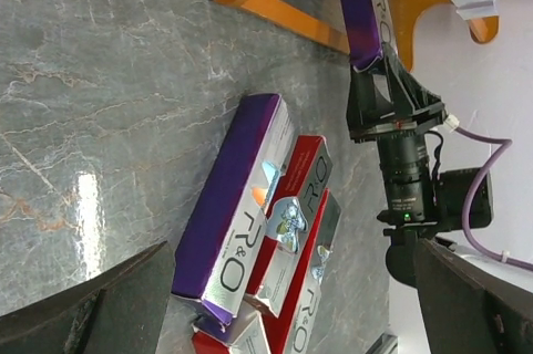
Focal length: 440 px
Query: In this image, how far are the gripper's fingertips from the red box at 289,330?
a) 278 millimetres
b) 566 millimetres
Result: a)
